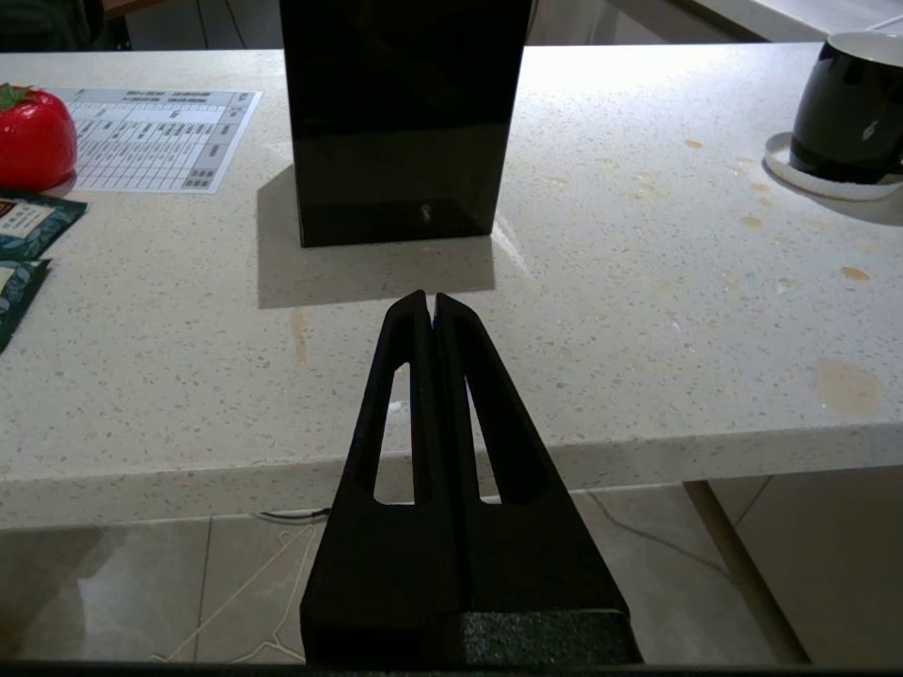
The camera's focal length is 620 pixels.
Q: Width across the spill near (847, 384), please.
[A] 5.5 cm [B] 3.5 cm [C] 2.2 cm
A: B
